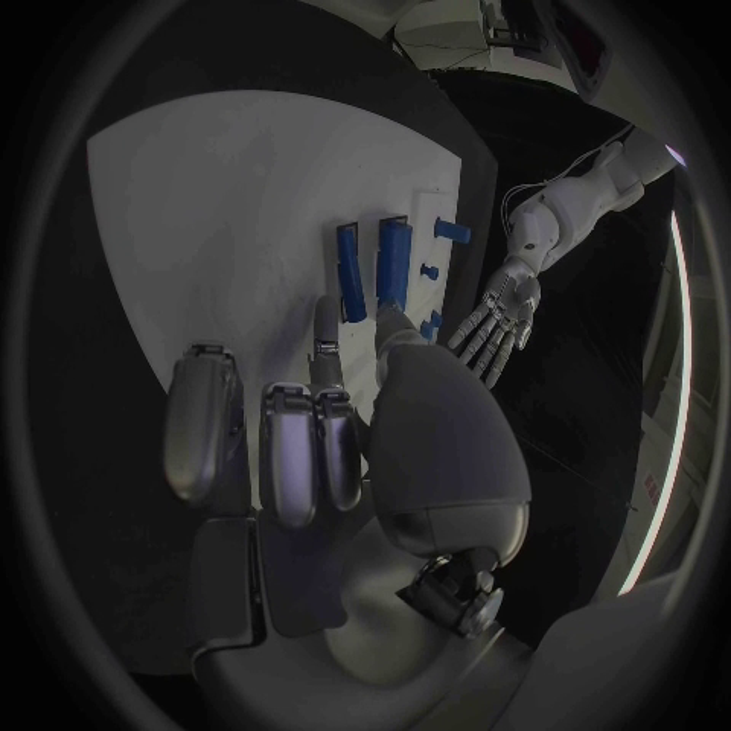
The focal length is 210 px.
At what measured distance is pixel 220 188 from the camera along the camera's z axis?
0.071 meters

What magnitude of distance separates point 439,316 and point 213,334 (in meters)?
0.313

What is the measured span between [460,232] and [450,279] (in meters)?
0.167

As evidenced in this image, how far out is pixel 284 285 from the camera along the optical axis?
12.0cm

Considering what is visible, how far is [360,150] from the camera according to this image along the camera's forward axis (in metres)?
0.120

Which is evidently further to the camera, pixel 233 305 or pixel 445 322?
pixel 445 322

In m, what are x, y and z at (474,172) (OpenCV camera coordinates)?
(0.232, -0.315, 0.311)

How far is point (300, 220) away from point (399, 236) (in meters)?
0.074

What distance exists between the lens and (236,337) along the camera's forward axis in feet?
0.351

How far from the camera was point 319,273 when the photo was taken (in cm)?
13.8

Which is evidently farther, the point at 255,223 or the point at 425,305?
the point at 425,305

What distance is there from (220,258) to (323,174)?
0.252ft

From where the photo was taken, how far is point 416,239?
20.8 cm

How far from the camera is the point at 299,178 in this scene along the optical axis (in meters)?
0.099

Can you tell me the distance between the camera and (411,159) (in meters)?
0.163

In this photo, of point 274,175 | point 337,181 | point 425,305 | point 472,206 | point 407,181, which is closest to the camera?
point 274,175

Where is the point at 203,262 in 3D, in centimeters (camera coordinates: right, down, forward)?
(-7.7, -4.0, 7.8)

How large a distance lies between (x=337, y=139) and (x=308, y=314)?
0.334 ft

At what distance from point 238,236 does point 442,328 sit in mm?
412

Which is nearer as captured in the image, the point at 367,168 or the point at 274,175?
the point at 274,175

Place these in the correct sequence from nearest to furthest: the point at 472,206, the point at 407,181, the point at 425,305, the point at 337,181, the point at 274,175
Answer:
the point at 274,175
the point at 337,181
the point at 407,181
the point at 425,305
the point at 472,206

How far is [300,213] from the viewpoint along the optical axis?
0.110 metres

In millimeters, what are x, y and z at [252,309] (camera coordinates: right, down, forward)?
(-63, -26, 109)
